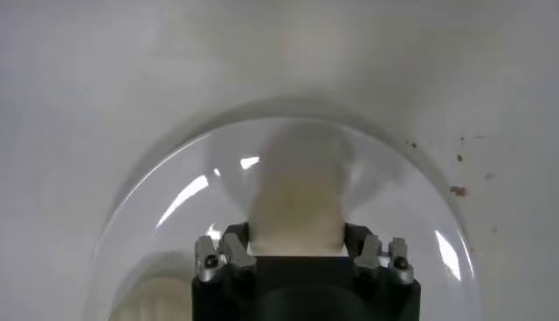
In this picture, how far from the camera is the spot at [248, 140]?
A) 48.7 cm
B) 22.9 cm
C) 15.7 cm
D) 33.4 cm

B) 22.9 cm

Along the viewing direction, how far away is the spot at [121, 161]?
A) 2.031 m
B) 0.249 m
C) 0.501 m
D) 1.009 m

B) 0.249 m

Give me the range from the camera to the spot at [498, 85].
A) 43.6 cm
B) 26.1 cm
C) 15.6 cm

B) 26.1 cm

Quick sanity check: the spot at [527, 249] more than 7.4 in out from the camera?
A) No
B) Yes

B) Yes

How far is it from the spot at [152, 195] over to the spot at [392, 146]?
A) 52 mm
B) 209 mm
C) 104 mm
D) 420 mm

B) 209 mm

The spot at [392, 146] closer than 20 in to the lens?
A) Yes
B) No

A) Yes

